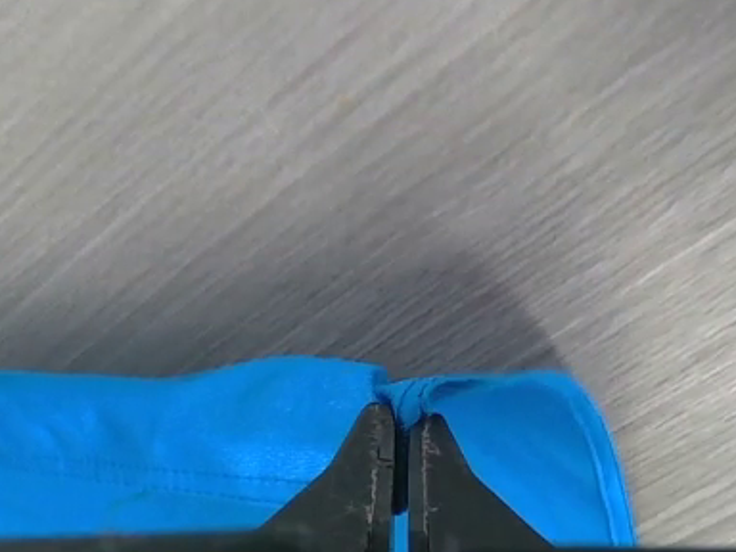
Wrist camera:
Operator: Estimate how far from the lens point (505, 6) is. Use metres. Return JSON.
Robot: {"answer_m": 0.251}
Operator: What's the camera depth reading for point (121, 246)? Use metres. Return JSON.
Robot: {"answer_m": 0.301}
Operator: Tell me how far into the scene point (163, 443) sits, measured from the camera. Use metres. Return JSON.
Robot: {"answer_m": 0.284}
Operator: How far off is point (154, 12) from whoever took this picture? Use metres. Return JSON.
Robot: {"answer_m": 0.290}
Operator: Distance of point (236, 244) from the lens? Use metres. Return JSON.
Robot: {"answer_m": 0.286}
